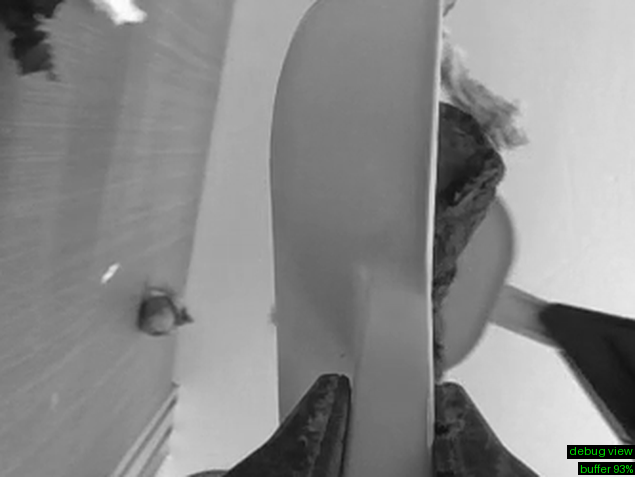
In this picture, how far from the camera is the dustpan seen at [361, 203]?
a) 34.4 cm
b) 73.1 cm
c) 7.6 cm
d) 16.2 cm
d) 16.2 cm
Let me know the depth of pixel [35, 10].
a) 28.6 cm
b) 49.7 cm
a) 28.6 cm
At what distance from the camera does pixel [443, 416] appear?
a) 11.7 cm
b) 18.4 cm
a) 11.7 cm
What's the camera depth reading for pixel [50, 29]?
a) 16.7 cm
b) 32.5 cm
b) 32.5 cm
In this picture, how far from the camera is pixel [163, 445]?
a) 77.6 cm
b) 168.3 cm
a) 77.6 cm
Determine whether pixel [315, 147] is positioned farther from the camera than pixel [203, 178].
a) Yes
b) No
b) No
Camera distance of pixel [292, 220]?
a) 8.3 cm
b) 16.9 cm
b) 16.9 cm
